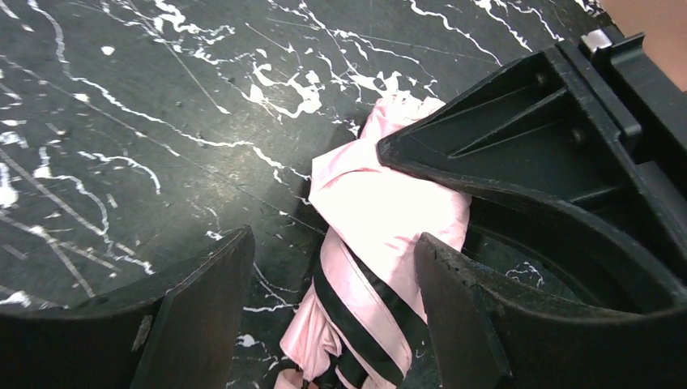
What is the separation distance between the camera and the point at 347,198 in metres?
0.152

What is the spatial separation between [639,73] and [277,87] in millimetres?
157

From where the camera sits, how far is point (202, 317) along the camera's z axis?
9.7 centimetres

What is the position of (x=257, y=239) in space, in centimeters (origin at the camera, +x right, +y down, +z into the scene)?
(-4.3, 2.2, 18.7)

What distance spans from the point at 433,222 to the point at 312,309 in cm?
6.7

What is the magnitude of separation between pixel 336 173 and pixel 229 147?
65mm

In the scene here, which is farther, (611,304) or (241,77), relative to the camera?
(241,77)

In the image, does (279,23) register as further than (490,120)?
Yes

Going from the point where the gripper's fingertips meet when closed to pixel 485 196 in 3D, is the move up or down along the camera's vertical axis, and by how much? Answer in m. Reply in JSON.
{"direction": "up", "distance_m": 0.018}

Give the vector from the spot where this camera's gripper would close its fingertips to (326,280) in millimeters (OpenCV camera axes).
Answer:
(-2, 19, 5)

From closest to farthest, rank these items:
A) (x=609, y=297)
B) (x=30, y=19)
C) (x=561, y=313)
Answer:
(x=561, y=313) → (x=609, y=297) → (x=30, y=19)

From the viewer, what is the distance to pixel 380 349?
0.146 meters

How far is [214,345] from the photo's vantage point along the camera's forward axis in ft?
0.348

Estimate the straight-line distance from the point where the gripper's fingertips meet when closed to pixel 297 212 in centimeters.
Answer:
4.9

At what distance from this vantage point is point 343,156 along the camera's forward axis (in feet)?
0.533

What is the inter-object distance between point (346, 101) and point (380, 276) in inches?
4.27

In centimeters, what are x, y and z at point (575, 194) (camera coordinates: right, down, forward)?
(8.1, -0.1, 11.8)

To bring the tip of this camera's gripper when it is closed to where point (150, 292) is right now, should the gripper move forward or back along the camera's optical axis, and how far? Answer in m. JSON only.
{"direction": "back", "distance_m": 0.065}

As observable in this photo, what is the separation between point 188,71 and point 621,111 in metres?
0.188

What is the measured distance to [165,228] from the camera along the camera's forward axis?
175mm

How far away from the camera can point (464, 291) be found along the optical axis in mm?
93

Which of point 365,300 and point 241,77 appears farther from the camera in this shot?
point 241,77

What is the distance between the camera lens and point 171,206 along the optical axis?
6.93 inches

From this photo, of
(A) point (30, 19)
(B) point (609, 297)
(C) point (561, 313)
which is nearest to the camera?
(C) point (561, 313)

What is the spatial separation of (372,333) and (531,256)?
8.4cm

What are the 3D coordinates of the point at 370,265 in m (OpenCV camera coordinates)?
(0.014, 0.028, 0.145)

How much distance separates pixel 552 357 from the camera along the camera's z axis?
0.056 m
